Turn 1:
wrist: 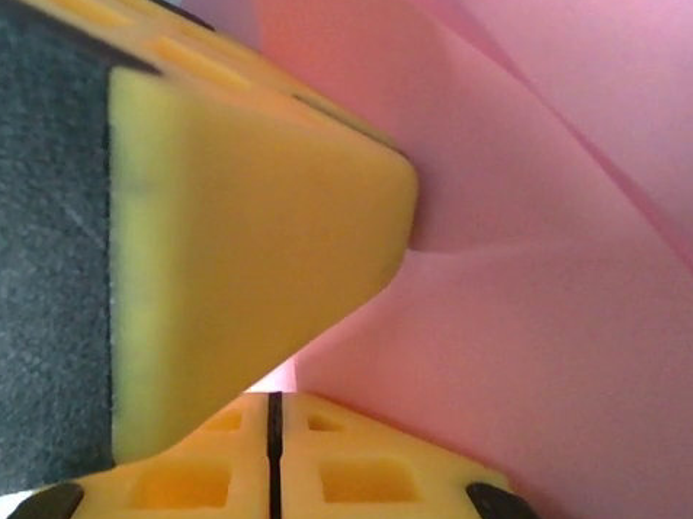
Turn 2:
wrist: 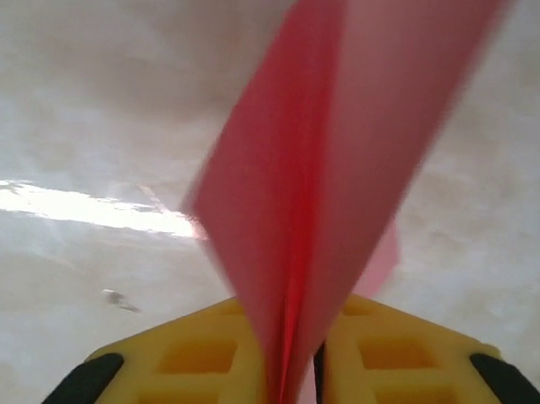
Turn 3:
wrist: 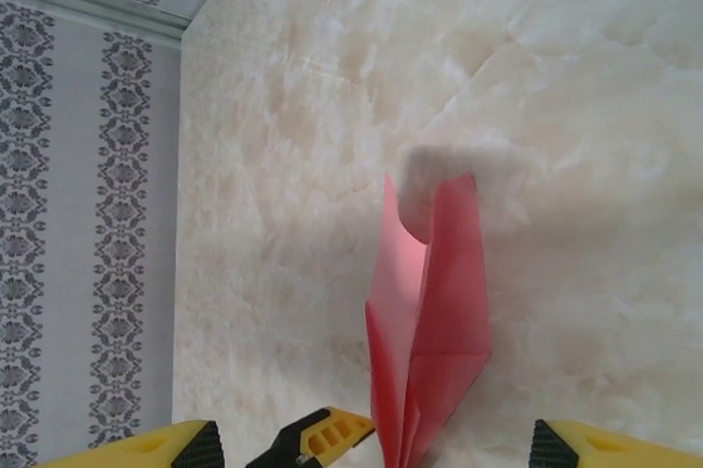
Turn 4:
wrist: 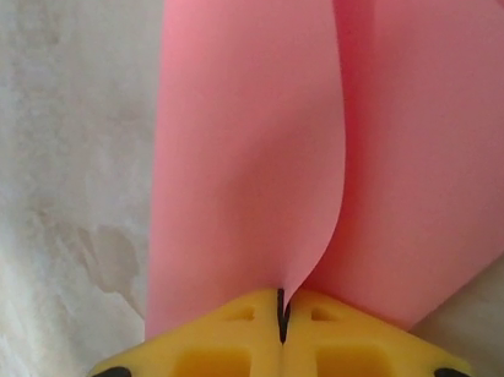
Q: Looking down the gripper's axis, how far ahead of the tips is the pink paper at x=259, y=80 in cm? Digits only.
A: 2.2
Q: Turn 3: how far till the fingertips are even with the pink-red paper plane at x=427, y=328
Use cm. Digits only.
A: 16.0
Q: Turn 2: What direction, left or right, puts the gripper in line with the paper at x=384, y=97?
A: right
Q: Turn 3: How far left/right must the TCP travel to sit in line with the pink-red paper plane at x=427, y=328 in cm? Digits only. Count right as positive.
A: 2.9
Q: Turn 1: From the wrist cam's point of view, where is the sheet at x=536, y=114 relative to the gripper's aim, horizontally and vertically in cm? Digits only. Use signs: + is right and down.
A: 2.6, -5.6
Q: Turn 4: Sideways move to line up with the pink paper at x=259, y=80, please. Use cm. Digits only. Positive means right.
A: -0.5
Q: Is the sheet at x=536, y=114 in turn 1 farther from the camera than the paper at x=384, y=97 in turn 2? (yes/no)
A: No
